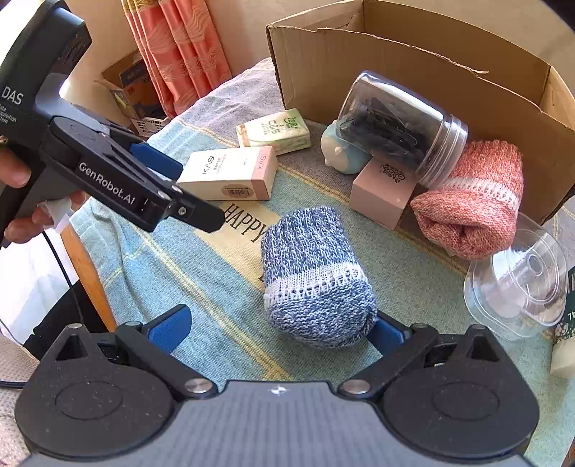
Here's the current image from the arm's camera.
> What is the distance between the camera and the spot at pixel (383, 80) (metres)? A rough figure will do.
0.13m, roughly.
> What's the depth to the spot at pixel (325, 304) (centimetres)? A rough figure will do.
Depth: 12cm.
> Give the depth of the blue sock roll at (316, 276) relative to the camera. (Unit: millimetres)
It's 128mm away.
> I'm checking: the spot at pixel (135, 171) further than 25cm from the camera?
Nope
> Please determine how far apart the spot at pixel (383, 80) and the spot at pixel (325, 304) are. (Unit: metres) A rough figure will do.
Straight line: 0.13m.
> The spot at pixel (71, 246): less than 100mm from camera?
Nope
